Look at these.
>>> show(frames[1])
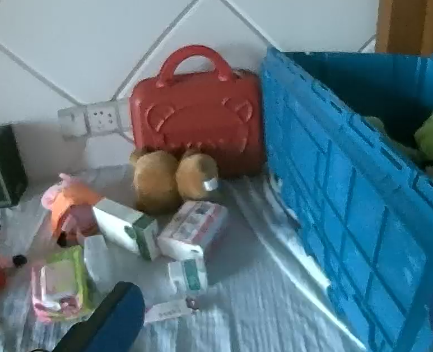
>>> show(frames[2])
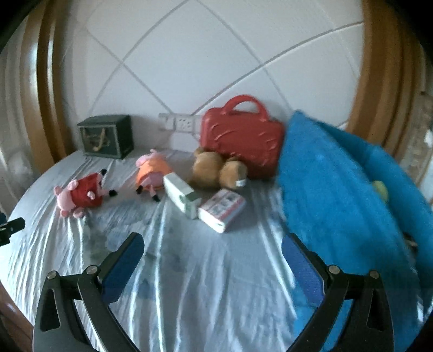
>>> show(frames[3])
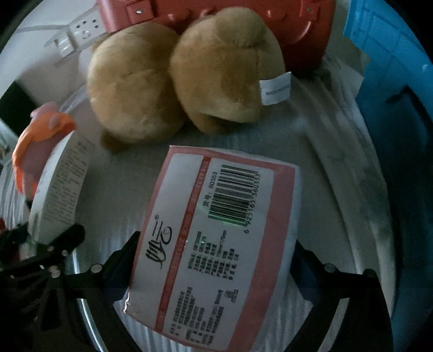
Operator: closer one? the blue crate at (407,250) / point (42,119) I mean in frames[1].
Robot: the blue crate at (407,250)
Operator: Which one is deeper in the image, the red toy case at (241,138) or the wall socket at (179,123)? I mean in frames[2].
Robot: the wall socket
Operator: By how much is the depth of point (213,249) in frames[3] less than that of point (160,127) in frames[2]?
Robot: 62.1cm
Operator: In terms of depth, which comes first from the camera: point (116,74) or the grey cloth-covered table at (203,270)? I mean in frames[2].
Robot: the grey cloth-covered table at (203,270)
